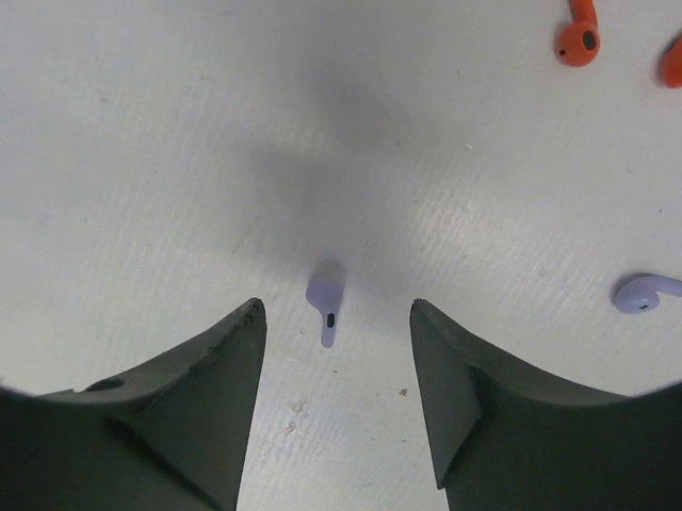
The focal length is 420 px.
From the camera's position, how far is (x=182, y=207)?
0.581 ft

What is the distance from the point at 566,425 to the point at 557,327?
6.35 inches

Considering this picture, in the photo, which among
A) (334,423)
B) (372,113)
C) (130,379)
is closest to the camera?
(130,379)

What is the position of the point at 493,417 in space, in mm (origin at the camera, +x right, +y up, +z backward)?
(26, -27, -71)

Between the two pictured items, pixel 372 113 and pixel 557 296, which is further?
pixel 557 296

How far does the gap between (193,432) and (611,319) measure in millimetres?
190

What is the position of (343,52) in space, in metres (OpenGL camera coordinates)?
(0.000, 0.079, -0.158)

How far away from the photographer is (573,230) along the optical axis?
17.8 cm

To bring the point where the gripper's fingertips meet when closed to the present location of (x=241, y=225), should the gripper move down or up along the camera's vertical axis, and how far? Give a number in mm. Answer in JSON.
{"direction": "up", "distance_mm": 32}

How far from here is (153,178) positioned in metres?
0.17

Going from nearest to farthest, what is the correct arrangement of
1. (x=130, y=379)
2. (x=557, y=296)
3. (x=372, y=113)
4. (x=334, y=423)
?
(x=130, y=379) → (x=372, y=113) → (x=557, y=296) → (x=334, y=423)

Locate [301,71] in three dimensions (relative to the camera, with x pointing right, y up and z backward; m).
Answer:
(-0.016, 0.073, -0.160)

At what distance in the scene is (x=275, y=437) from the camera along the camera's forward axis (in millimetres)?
213

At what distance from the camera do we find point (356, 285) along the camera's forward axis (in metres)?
0.19

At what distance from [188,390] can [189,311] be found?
125mm

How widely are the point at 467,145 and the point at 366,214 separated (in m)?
0.05

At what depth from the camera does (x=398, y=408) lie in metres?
0.21

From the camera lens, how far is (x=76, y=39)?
15.8cm

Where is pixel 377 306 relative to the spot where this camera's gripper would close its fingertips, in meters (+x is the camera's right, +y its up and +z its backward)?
(0.017, -0.004, -0.040)

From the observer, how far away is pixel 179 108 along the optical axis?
0.541 ft

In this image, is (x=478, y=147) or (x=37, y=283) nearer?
(x=478, y=147)

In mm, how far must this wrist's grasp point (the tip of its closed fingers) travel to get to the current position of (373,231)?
44

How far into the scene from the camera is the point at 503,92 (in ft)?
0.53

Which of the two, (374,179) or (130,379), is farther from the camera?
(374,179)

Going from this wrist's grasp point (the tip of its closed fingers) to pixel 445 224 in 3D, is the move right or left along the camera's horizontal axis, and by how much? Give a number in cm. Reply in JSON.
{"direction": "right", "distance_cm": 4.6}

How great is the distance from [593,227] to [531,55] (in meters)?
0.08

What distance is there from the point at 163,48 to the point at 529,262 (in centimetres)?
17.4
